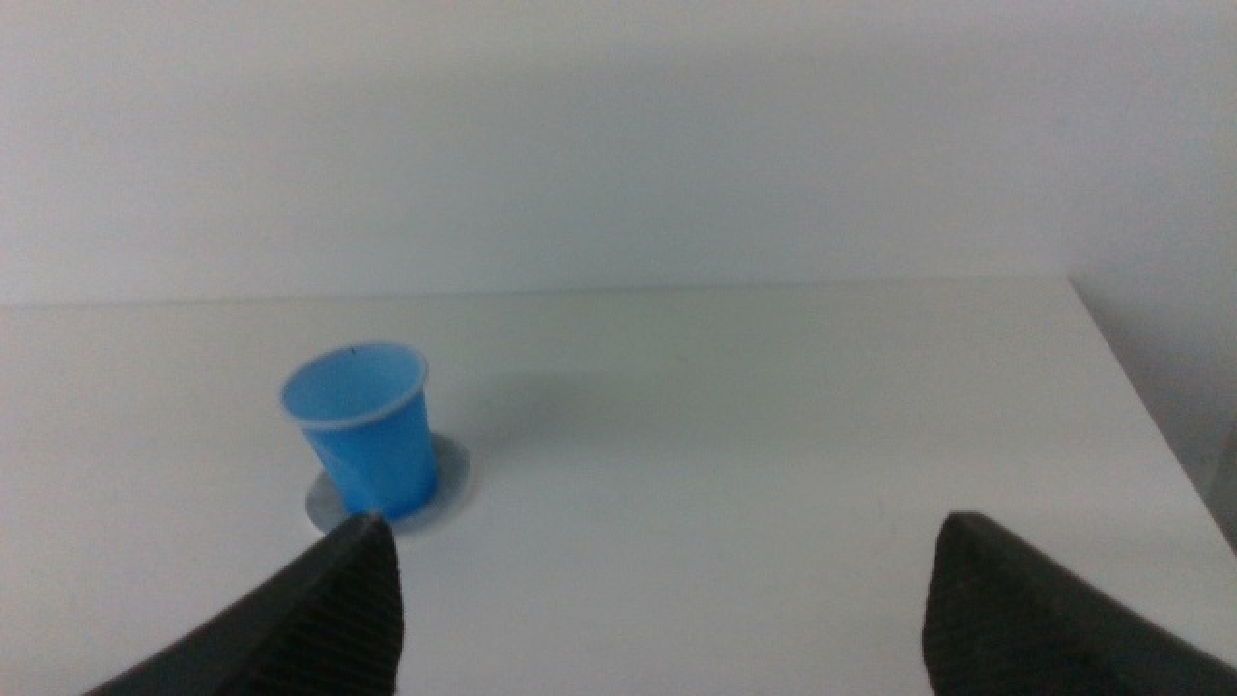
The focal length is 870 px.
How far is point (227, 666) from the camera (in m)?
0.08
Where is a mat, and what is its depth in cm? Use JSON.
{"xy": [449, 486], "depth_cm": 47.5}
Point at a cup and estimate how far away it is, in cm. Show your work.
Position in the image: (368, 426)
Edge pixels: (306, 440), (429, 428)
Apparent size = sqrt((429 - 306)^2 + (440 - 428)^2) = 124 px
Actual size: about 5.8 cm
Depth = focal length * actual size / apparent size = 870 * 5.8 / 124 = 40.7 cm
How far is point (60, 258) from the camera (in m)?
0.69
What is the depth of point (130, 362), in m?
0.63
